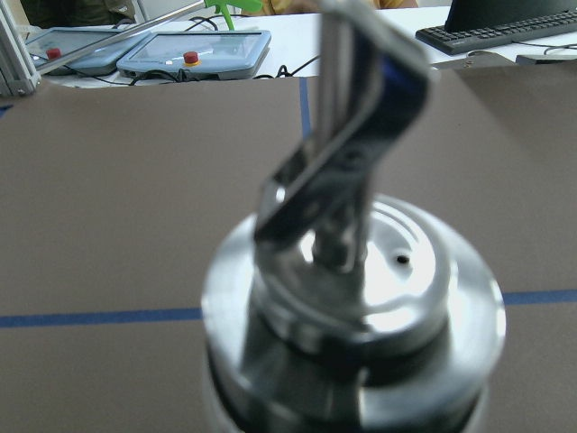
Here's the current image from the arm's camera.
How far does the surface at (192, 211) sit from the metal spout seen at (343, 167)?
[A] 28.5cm [B] 49.4cm
-> [A] 28.5cm
How far into the scene is the metal spout seen at (343, 167), counting from the camera?
[A] 6.7cm [B] 11.2cm [C] 4.0cm
-> [B] 11.2cm
From where this photo was taken, how far away is the surface at (336, 165)?
[A] 46.3cm [B] 28.9cm [C] 18.0cm [D] 11.2cm
-> [D] 11.2cm
Report the depth value at the surface at (147, 122).
[A] 51.1cm [B] 73.4cm
-> [A] 51.1cm
What is the Euclidean distance between the surface at (5, 358) and the surface at (147, 122)?
[A] 47.6cm [B] 21.2cm [C] 31.8cm
-> [C] 31.8cm
camera to the surface at (518, 323) longer than camera to the surface at (192, 211)?
[A] No [B] Yes
-> [A] No
Tell me the distance from the viewpoint to the surface at (41, 183).
[A] 42.2cm [B] 65.8cm
-> [A] 42.2cm
